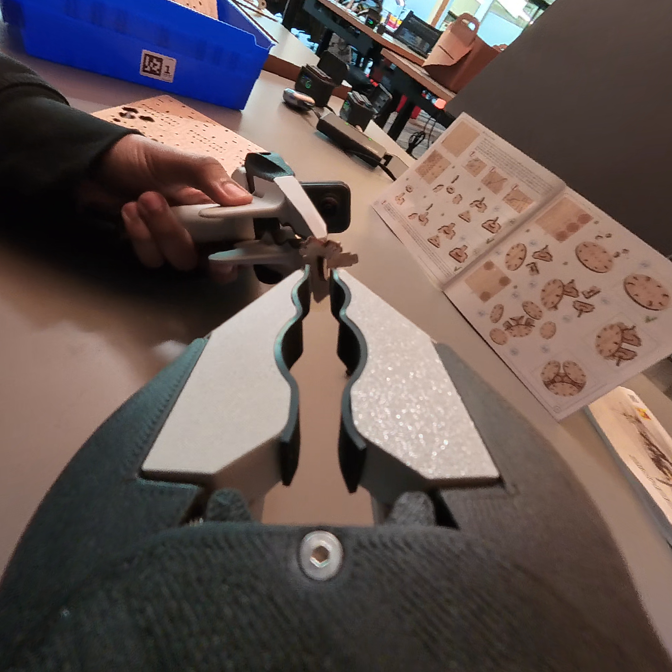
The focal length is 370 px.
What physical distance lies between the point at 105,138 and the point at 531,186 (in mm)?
413

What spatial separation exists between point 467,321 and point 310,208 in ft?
0.999

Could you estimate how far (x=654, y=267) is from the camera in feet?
1.137

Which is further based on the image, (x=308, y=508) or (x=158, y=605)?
(x=308, y=508)

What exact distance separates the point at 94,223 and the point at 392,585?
261 mm

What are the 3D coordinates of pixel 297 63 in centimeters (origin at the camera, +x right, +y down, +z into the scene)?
(-9.2, -64.6, 80.0)

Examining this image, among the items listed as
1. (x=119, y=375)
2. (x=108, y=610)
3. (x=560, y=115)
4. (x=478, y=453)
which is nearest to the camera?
(x=108, y=610)

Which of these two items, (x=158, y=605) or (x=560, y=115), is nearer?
(x=158, y=605)

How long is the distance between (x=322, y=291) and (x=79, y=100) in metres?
0.394

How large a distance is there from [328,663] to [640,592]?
358 mm

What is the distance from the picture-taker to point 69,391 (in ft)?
0.613

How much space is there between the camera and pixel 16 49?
0.358 meters

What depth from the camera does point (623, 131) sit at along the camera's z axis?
385mm

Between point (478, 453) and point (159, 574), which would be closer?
point (159, 574)

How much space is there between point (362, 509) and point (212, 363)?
6.80 inches

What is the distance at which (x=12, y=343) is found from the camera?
0.187 metres

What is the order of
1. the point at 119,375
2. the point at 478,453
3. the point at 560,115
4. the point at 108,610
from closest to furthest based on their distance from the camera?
the point at 108,610 < the point at 478,453 < the point at 119,375 < the point at 560,115

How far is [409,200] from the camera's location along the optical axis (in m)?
0.497

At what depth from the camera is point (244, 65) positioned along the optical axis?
47.0 cm

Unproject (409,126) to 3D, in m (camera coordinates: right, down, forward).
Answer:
(0.713, -2.059, 3.407)

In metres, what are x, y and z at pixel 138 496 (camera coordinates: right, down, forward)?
(-0.033, 0.026, 0.062)

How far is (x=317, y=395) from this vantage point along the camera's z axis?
0.859 feet

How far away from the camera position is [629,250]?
35.8 cm
